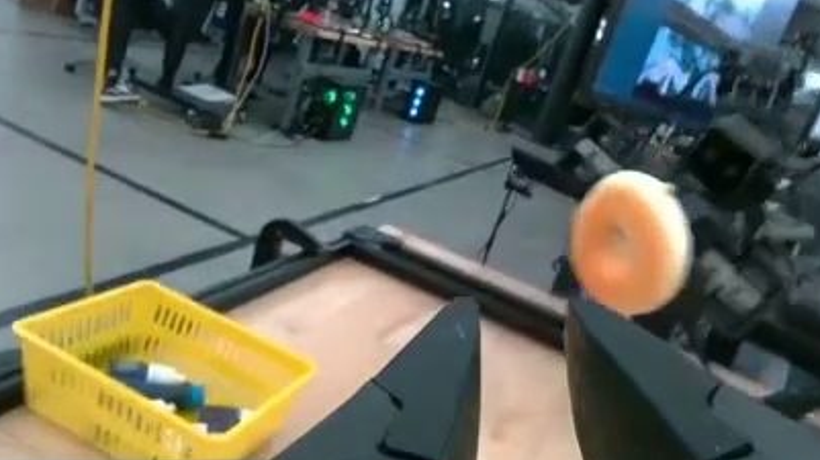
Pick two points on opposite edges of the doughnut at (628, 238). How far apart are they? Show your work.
Physical size ≈ 7.4 cm
Opposite edges: (569, 242), (690, 242)
Size in pixels = 690 − 569 = 121 px
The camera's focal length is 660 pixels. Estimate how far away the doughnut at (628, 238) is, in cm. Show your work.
Depth = focal length × physical size / size in pixels = 660 × 7.4 / 121 = 40.4 cm
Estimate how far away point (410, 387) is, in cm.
7.4
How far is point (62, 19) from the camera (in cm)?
551.7
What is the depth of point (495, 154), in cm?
574.5
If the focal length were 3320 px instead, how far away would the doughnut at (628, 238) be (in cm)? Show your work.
Depth = focal length × physical size / size in pixels = 3320 × 7.4 / 121 = 203.0 cm
